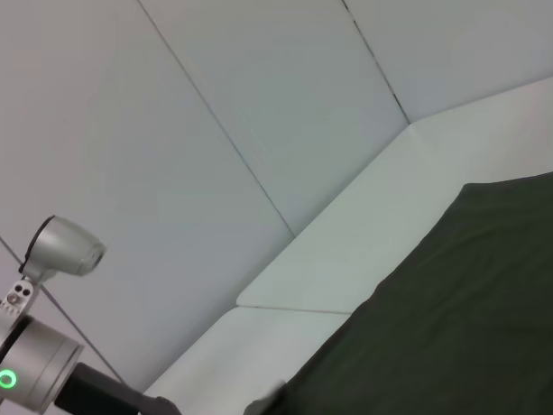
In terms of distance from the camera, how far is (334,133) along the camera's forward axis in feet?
3.416

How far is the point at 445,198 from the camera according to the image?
0.749m

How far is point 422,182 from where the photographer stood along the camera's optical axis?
83.9 cm

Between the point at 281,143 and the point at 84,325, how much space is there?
1.463ft

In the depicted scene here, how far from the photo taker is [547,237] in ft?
1.775

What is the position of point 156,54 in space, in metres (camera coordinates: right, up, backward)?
(-0.186, 0.237, -0.852)

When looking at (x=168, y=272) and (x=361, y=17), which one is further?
(x=361, y=17)

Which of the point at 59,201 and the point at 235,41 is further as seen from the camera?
the point at 235,41

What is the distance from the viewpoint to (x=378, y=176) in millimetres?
981

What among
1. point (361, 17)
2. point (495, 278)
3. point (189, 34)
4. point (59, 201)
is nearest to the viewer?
point (495, 278)

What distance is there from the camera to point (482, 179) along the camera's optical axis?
2.405 ft

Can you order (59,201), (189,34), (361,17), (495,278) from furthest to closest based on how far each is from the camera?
(361,17)
(189,34)
(59,201)
(495,278)

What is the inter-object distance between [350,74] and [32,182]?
60.9 centimetres

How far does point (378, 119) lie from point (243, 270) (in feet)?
1.381

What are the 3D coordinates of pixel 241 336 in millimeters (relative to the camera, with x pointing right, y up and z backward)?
(-48, -177, -750)

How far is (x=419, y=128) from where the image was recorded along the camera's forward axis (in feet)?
3.484

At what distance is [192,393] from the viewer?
27.22 inches

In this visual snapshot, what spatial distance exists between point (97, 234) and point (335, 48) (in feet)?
1.837

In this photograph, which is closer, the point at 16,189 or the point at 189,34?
the point at 16,189

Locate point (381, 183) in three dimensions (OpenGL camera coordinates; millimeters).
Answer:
(180, 41, -941)

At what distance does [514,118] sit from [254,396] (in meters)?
0.569

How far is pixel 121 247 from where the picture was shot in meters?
0.806

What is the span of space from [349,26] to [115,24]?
45.2cm
